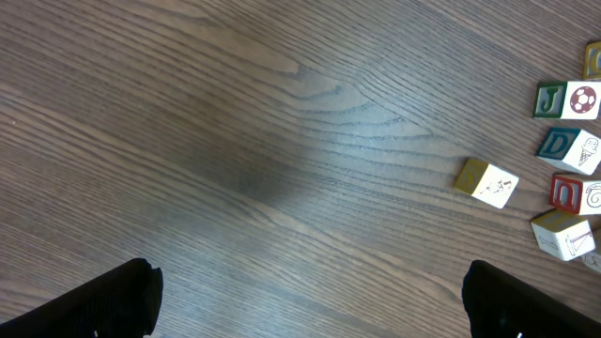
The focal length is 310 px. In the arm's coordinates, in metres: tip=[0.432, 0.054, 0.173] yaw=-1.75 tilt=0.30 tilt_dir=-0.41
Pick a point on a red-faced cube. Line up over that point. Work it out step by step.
Red-faced cube: pixel (575, 191)
Where the gripper would land: (286, 174)
Offset right in the image ≈ 0.252 m
Offset up in the image ≈ -0.011 m
Image right, in the arm's axes = (cos(yaw), sin(yaw)) = (cos(-1.75), sin(-1.75)) = (-0.178, -0.984)
Image up, in the arm's axes = (-sin(yaw), cos(yaw)) = (0.984, -0.178)
Move = offset right * image right + offset up * image up = 0.252 * (-0.178, -0.984) + (-0.011) * (0.984, -0.178) = (-0.056, -0.246) m
Target = tip + move = (0.432, 0.054) + (-0.056, -0.246) = (0.376, -0.192) m
Distance to move = sqrt((-0.056)^2 + (-0.246)^2) = 0.252 m
Lined up already (within 0.02 m)? 0.252 >= 0.02, so no
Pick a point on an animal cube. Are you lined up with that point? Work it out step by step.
Animal cube: pixel (485, 181)
Where the gripper would land: (286, 174)
Offset right in the image ≈ 0.163 m
Offset up in the image ≈ -0.001 m
Image right, in the arm's axes = (cos(yaw), sin(yaw)) = (cos(-1.75), sin(-1.75)) = (-0.178, -0.984)
Image up, in the arm's axes = (-sin(yaw), cos(yaw)) = (0.984, -0.178)
Move = offset right * image right + offset up * image up = 0.163 * (-0.178, -0.984) + (-0.001) * (0.984, -0.178) = (-0.030, -0.160) m
Target = tip + move = (0.432, 0.054) + (-0.030, -0.160) = (0.402, -0.106) m
Distance to move = sqrt((-0.030)^2 + (-0.160)^2) = 0.163 m
Lined up (within 0.02 m)? 0.163 >= 0.02, so no
